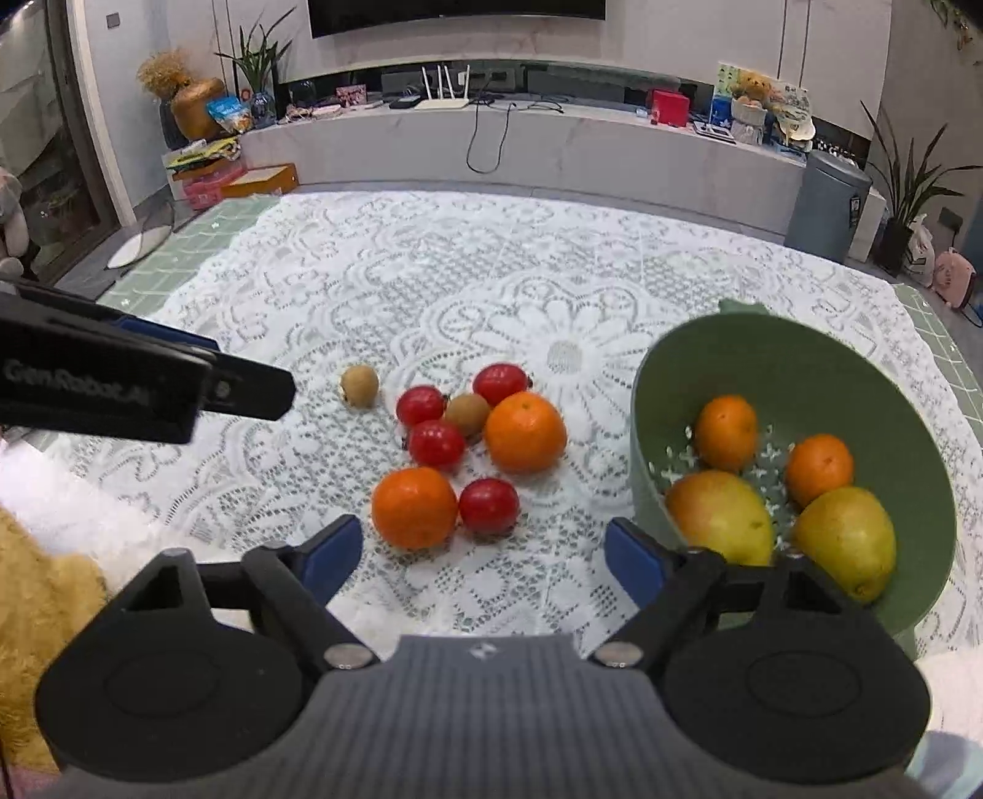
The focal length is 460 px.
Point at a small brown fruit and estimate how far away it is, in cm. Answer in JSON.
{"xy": [469, 413], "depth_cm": 27.3}
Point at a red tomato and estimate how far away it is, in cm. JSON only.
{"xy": [490, 506], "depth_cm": 22.8}
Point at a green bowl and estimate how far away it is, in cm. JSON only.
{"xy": [799, 369], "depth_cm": 24.0}
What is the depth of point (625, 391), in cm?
31.0
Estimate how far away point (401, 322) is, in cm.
36.8
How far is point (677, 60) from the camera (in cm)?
125.0
